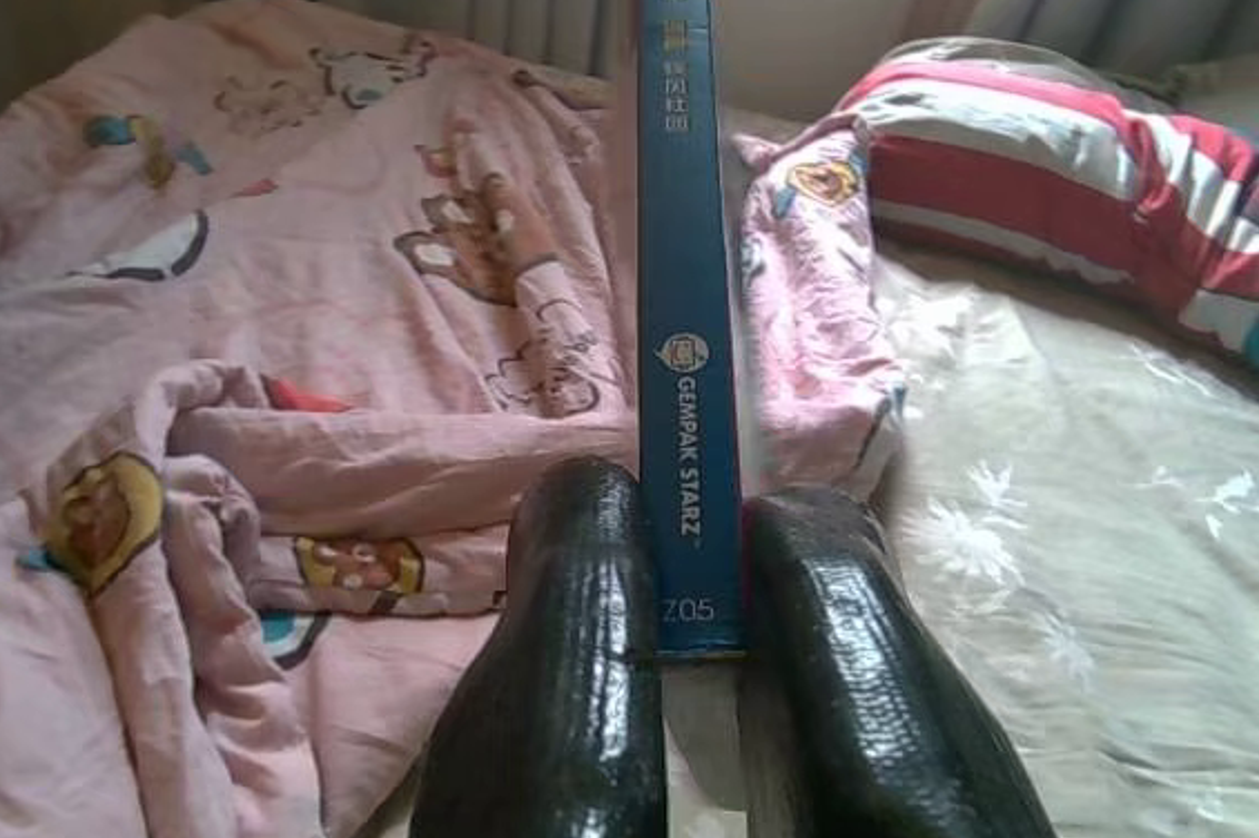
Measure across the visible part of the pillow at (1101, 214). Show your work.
Real size ~ 18.8 cm
Opposite edges: (1077, 277), (1143, 111)
Apparent size = sqrt((1143 - 1077)**2 + (277 - 111)**2) = 179 px
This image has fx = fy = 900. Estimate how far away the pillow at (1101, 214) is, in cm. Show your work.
Distance from the camera = focal length * real size / apparent size = 900 * 18.8 / 179 = 94.5 cm
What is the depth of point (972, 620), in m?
0.606
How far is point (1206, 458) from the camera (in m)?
0.817
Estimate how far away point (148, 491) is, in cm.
41.8
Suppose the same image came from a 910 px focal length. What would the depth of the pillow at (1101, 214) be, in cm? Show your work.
Distance from the camera = focal length * real size / apparent size = 910 * 18.8 / 179 = 95.6 cm
